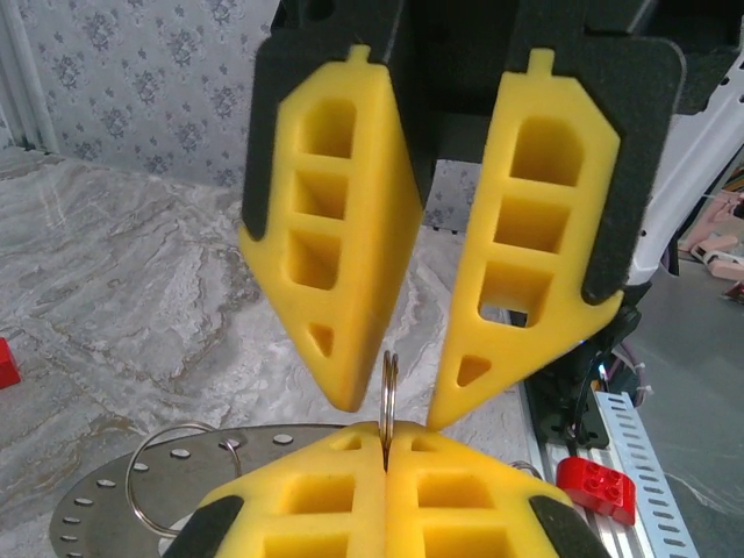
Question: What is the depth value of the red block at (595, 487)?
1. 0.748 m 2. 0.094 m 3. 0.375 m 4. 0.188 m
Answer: 3

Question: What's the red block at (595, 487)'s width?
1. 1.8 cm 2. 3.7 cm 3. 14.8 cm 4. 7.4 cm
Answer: 2

